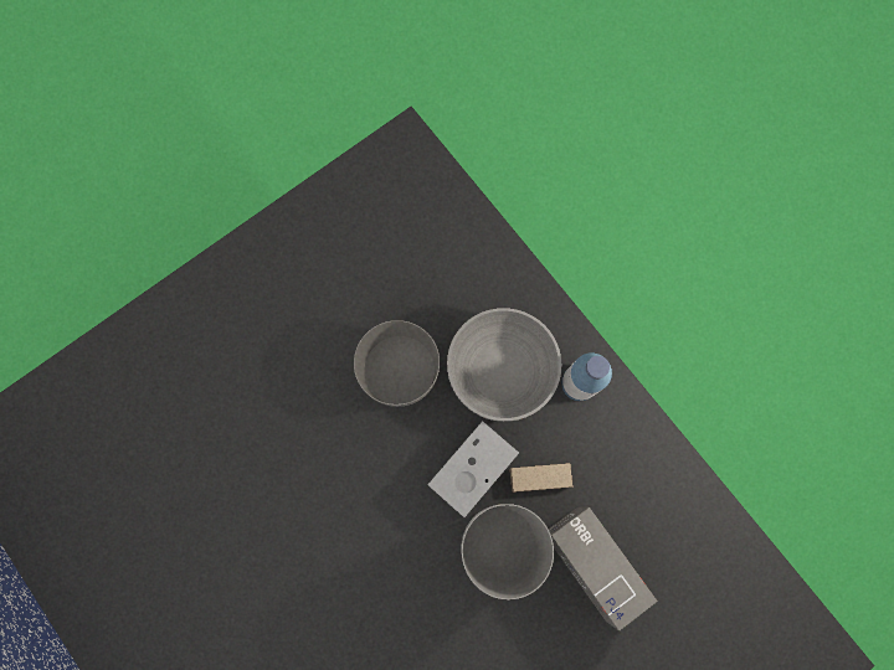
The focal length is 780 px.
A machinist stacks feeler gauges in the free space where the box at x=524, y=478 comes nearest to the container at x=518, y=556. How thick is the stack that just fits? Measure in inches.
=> 1
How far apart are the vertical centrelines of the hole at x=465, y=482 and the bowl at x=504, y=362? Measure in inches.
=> 7
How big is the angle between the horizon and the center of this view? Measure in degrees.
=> 78
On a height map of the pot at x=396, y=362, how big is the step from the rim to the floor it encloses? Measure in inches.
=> 3
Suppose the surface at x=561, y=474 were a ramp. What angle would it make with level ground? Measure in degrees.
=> 0
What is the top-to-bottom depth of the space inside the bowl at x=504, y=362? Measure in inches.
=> 3
